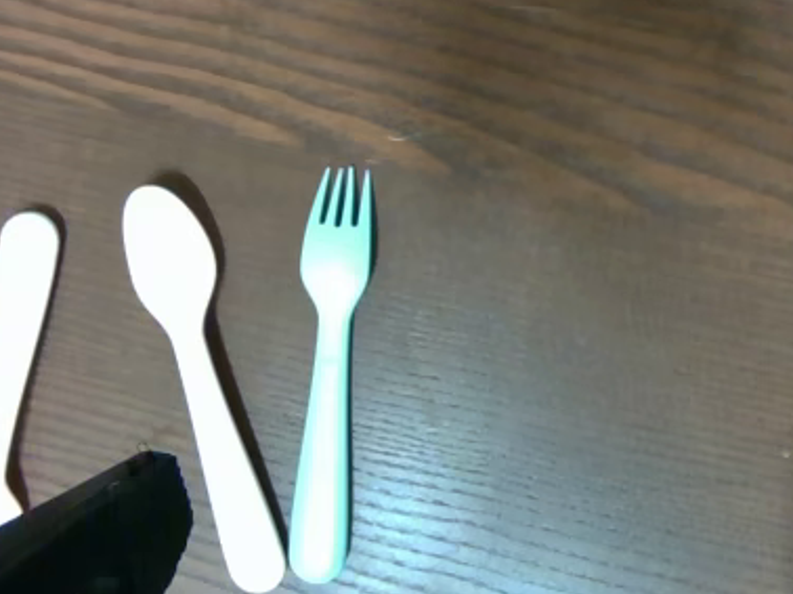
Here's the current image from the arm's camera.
Operator: can u tell if the white fork at (336, 240) is left or right of gripper
Return JSON.
Robot: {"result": "left"}
Operator: how much further forward from the fingertips to the white spoon at (168, 250)
Measure in m. Return JSON.
Robot: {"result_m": 0.161}
Operator: how much distance between gripper fingers and the white handle at (317, 532)
Measure in m. Return JSON.
Robot: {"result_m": 0.193}
Operator: Quick one: is the white spoon at (168, 250) leftward of the tool tip? Return JSON.
Robot: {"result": true}
Operator: With 0.065 m more along my pointing direction, would I still be short of the white fork at (336, 240)? Return JSON.
Robot: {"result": true}
